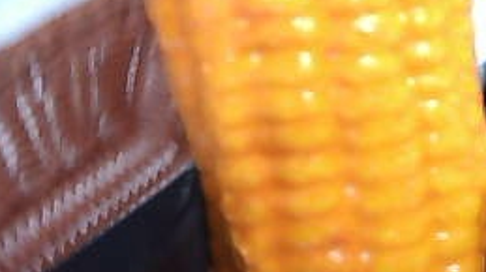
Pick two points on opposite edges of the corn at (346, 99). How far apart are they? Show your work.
True size ~ 4.3 cm
Edges: (184, 124), (481, 80)
Apparent size = sqrt((481 - 184)**2 + (124 - 80)**2) = 300 px
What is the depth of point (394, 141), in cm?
11.2
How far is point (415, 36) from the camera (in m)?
0.113
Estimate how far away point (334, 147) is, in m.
0.110
